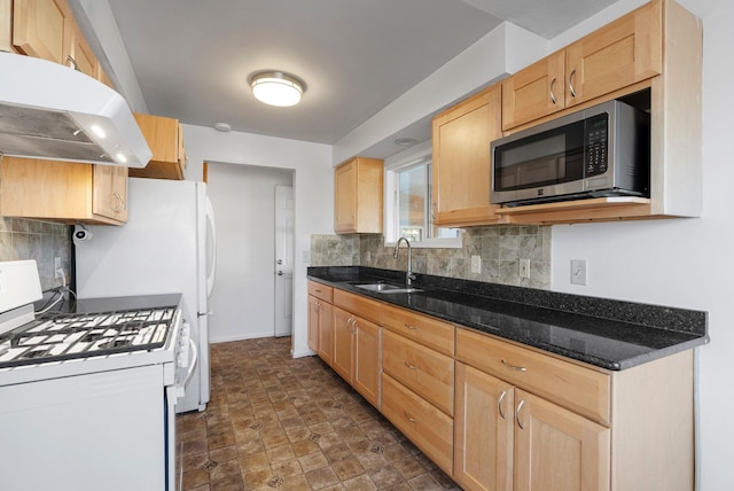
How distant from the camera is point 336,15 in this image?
174 cm

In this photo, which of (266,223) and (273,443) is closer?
(273,443)

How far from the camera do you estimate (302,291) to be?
3723 millimetres

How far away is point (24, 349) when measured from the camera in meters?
1.09

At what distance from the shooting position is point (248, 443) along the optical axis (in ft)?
6.95

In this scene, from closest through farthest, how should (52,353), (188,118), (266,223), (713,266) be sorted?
(52,353) < (713,266) < (188,118) < (266,223)

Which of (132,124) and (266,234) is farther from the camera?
(266,234)

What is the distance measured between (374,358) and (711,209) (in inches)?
73.8

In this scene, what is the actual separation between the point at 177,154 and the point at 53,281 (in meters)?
0.98

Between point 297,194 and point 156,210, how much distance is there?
5.10 feet

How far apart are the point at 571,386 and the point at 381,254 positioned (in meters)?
2.54

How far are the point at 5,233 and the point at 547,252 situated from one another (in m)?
2.56

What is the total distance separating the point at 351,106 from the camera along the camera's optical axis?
283 cm

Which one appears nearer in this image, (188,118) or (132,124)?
(132,124)

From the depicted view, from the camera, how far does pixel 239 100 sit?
2701mm

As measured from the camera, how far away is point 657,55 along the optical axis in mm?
1206

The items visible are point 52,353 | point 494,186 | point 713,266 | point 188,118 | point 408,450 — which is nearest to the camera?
point 52,353

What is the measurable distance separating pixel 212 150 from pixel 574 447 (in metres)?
3.45

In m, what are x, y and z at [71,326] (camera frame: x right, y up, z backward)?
(-1.21, -0.33, -1.42)

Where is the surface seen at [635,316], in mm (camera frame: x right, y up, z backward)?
(1168, -306, -1509)

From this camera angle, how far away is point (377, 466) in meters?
1.90

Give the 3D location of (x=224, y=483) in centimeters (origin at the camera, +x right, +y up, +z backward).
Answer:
(-72, -121, -176)

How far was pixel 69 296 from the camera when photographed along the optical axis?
2096 millimetres
